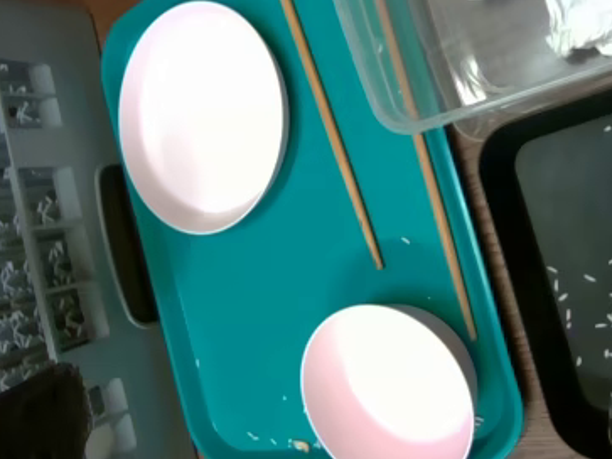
Prompt: Is the tool tip left of the bowl near (x=388, y=375)? (yes/no)
Response: yes

Prompt: What distance along the pointing axis separates the jaws from the bowl near (x=388, y=375)?
Response: 0.220 m

Prompt: What is the forward (approach-axis) distance from the jaw tips to the white plate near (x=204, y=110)?
Response: 0.371 m

